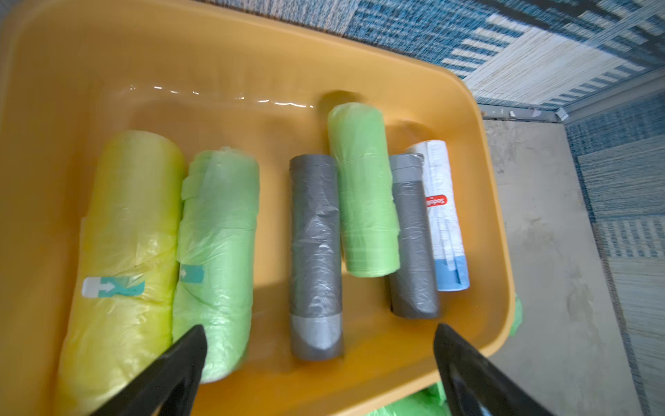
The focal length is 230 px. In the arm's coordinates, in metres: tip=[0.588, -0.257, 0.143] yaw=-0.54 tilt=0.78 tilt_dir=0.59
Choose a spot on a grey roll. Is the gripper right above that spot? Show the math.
Grey roll: at (315, 285)
Where the gripper would land: (271, 294)
Error right in the image ~ 0.022 m
Error up in the image ~ 0.011 m
Image right, in the arm's axes = (cos(yaw), sin(yaw)) = (cos(-0.54), sin(-0.54)) = (0.858, -0.514)
Image up, in the arm's axes = (-sin(yaw), cos(yaw)) = (0.514, 0.858)
Move = error right * image right + error up * image up = 0.022 * (0.858, -0.514) + 0.011 * (0.514, 0.858) = (0.025, -0.002) m
New position = tip + move = (0.588, -0.257) + (0.025, -0.002) = (0.613, -0.259) m
Distance to move = sqrt(0.025**2 + (-0.002)**2) = 0.025 m
Lined up (within 0.02 m)? 0.025 >= 0.02, so no
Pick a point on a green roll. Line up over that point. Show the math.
Green roll: at (356, 129)
Where the gripper would land: (271, 294)
Error right in the image ~ 0.056 m
Error up in the image ~ 0.128 m
Image right, in the arm's axes = (cos(yaw), sin(yaw)) = (cos(-0.54), sin(-0.54)) = (0.858, -0.514)
Image up, in the arm's axes = (-sin(yaw), cos(yaw)) = (0.514, 0.858)
Move = error right * image right + error up * image up = 0.056 * (0.858, -0.514) + 0.128 * (0.514, 0.858) = (0.114, 0.081) m
New position = tip + move = (0.588, -0.257) + (0.114, 0.081) = (0.702, -0.176) m
Distance to move = sqrt(0.114**2 + 0.081**2) = 0.140 m
Lined up before the move (within 0.02 m)? 0.140 >= 0.02, so no
